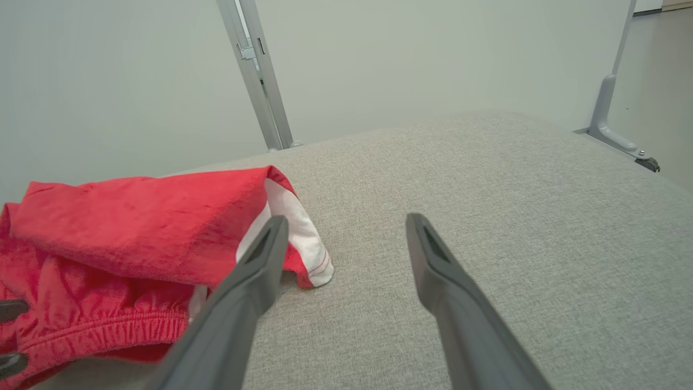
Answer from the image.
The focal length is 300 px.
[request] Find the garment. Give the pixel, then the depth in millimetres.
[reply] column 129, row 225, 168 mm
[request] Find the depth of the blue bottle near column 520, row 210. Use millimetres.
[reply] blue bottle not found
